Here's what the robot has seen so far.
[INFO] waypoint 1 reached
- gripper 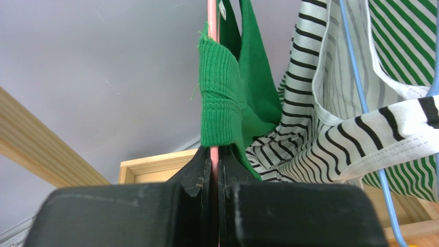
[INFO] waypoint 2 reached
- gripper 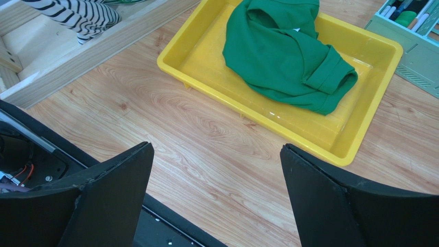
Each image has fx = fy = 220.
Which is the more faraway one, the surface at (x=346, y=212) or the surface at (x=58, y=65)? surface at (x=58, y=65)
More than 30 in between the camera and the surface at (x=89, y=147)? No.
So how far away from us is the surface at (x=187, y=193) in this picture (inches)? 15.6
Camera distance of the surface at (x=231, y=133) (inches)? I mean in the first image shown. 4.4
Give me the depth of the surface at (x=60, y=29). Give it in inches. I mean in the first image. 12.3
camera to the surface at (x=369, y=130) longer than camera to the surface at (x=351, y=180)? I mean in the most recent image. Yes.
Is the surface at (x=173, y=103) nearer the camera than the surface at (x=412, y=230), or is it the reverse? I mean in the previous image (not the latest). surface at (x=412, y=230)
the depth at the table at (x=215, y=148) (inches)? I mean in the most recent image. 16.4
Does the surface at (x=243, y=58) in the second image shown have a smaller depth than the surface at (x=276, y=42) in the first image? Yes.
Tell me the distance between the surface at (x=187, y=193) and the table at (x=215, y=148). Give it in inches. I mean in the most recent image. 3.8
